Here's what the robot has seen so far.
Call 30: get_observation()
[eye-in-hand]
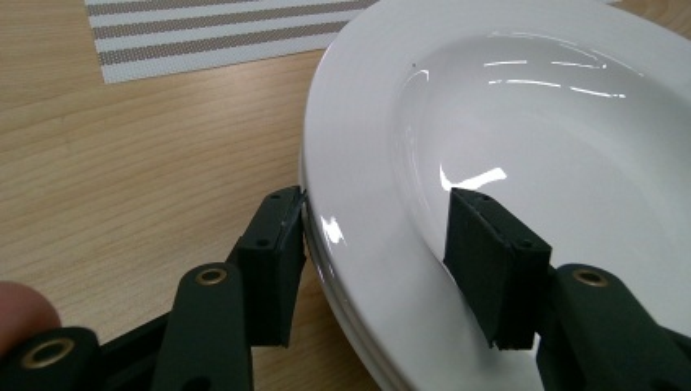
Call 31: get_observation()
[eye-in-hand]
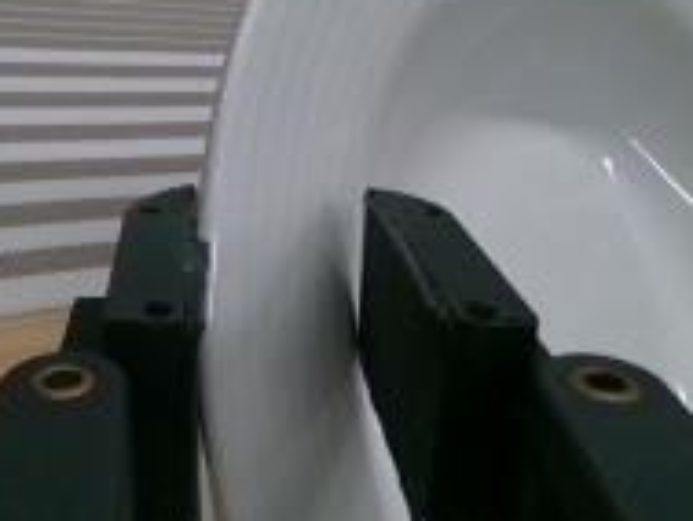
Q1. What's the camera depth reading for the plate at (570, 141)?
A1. 19 centimeters

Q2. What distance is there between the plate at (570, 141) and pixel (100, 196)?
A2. 16 centimeters

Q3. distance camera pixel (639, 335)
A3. 19 centimeters

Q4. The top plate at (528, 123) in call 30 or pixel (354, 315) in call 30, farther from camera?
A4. the top plate at (528, 123) in call 30

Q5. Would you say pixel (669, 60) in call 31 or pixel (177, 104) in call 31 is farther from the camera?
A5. pixel (177, 104) in call 31

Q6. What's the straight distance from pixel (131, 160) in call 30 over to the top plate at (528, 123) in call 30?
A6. 18 centimeters

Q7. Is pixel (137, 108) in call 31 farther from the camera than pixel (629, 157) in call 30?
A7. yep

